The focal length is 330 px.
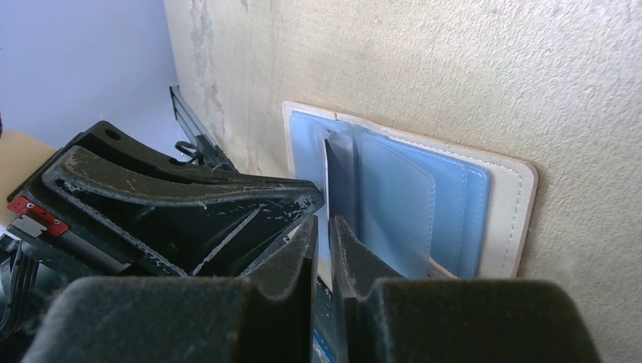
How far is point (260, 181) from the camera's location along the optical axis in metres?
0.178

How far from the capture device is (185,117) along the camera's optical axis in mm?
550

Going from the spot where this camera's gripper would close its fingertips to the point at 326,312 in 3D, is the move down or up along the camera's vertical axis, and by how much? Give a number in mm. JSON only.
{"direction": "down", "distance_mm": 82}

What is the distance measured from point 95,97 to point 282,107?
0.469 metres

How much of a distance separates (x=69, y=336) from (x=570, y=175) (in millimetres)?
107

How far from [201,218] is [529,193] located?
0.466 feet

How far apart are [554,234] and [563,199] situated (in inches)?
0.44

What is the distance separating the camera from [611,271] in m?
0.085

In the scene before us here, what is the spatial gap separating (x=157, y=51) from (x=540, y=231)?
2.018ft

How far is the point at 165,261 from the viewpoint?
0.519ft

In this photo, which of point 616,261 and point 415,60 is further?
point 415,60

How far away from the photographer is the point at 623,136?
0.249 feet

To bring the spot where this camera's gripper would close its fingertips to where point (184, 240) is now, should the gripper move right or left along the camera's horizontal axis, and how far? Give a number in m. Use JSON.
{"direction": "left", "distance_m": 0.072}

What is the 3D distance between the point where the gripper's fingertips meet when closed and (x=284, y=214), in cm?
3.8

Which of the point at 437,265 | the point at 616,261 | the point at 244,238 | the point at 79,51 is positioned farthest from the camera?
the point at 79,51

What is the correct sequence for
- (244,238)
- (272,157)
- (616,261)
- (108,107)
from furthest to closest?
(108,107)
(272,157)
(244,238)
(616,261)

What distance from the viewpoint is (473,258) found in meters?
0.119

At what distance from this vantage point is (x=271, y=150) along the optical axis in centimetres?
26.9

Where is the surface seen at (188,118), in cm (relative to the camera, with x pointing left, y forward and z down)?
(22.8, 53.8, -11.3)

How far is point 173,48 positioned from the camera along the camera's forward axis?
1.674 ft

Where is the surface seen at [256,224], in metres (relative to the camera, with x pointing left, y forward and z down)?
(0.038, 0.177, 0.020)

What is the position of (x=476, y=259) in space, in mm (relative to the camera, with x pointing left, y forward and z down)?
(-54, 118, 26)

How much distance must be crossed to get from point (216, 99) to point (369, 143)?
0.271 meters

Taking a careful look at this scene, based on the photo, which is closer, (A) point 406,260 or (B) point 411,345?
(B) point 411,345

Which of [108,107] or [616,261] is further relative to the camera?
[108,107]

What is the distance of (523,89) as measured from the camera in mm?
92

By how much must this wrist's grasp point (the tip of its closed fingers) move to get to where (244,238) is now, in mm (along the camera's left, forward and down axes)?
(43, 29, 13)
